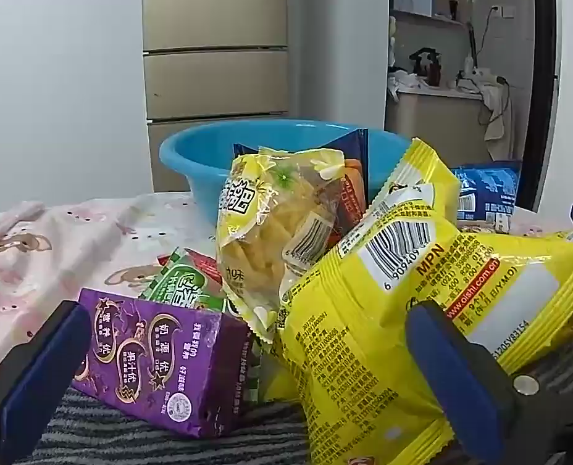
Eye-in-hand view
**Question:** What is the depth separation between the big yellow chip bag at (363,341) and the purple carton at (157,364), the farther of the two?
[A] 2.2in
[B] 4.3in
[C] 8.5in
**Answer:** A

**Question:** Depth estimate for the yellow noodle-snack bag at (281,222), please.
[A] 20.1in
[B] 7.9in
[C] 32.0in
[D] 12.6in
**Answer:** B

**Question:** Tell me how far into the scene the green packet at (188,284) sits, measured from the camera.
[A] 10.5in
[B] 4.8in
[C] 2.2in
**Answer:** A

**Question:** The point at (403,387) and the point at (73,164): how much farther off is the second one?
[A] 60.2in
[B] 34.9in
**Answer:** A

